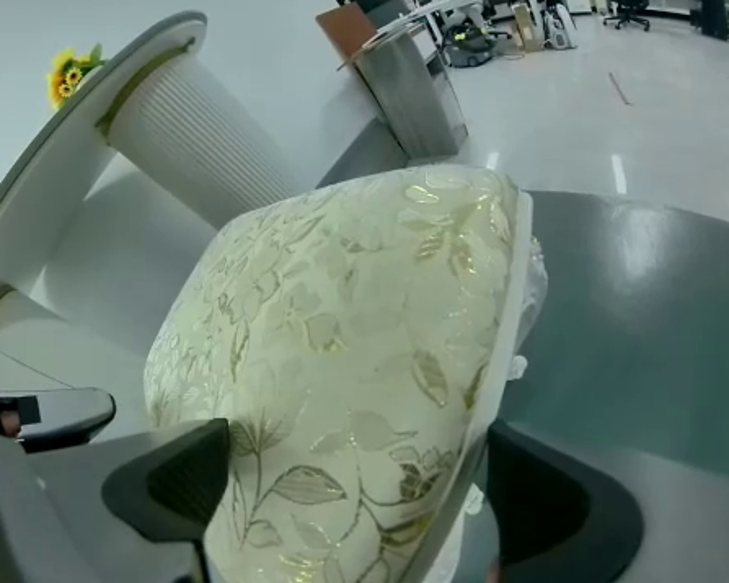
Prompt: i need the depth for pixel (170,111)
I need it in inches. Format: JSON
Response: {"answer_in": 13.1}

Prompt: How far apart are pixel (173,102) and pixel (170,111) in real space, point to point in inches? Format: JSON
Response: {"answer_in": 0.8}

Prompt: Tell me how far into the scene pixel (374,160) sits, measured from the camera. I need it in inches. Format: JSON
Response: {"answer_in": 52.5}

